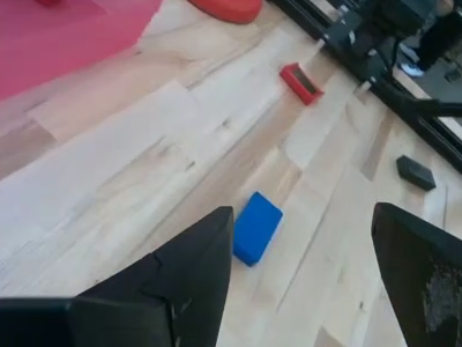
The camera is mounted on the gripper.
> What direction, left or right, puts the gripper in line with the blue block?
Left, as far as I can tell.
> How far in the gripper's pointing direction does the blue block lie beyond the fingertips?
Approximately 20.9 centimetres.
